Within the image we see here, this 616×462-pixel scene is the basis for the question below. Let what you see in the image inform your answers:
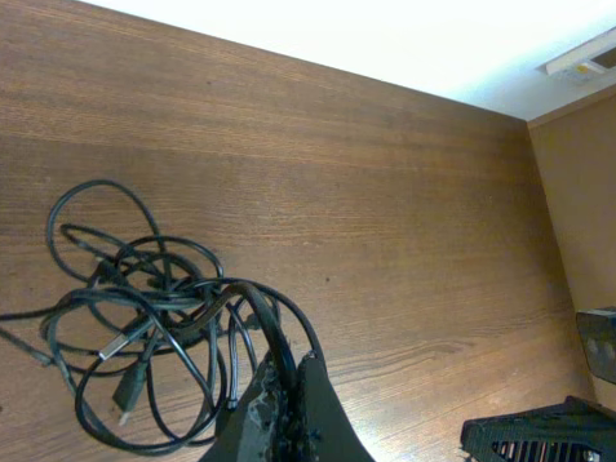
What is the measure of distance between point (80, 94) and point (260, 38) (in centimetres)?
22.6

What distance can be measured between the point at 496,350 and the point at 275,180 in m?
0.459

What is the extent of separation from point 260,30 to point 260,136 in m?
0.126

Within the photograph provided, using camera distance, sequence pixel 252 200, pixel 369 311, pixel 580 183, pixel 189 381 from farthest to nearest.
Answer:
1. pixel 580 183
2. pixel 369 311
3. pixel 252 200
4. pixel 189 381

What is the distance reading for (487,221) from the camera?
2.442 ft

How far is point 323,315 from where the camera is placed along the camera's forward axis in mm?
487

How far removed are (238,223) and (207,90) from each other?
0.503 feet

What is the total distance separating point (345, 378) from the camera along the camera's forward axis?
1.587 ft

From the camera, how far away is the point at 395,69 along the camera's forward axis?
24.75 inches

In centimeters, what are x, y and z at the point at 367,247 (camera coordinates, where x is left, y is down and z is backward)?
(-7.8, 2.1, -55.4)

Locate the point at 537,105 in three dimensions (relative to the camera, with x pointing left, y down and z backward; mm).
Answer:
(-461, -253, -845)

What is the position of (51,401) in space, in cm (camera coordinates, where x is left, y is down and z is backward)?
(19.7, 13.1, -31.4)

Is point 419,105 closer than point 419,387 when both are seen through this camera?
No

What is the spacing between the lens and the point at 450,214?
2.233ft

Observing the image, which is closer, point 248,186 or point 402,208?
point 248,186

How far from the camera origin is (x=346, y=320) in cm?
50.5

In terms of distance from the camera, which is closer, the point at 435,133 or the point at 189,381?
the point at 189,381

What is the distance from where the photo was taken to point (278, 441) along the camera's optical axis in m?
0.063

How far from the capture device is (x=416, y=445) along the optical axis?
0.525 m

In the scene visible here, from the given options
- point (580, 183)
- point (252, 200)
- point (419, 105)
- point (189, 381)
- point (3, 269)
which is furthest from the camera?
point (580, 183)

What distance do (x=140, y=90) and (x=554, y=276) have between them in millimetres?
826

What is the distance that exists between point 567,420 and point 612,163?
0.751 meters

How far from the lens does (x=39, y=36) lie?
37.0 centimetres
